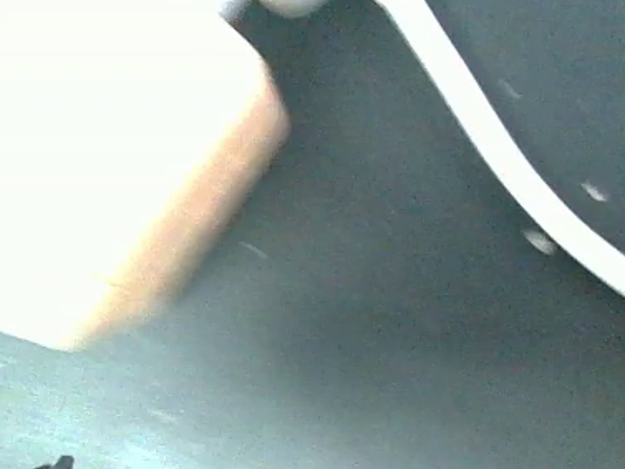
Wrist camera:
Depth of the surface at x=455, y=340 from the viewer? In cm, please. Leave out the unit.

15.2

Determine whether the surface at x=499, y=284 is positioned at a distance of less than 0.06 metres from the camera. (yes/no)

No.

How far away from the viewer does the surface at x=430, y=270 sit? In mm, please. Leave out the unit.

152

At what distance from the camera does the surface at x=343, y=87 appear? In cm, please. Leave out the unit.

15.4

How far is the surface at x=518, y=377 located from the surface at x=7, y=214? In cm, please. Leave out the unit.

11.4

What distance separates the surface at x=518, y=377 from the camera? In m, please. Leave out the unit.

0.151

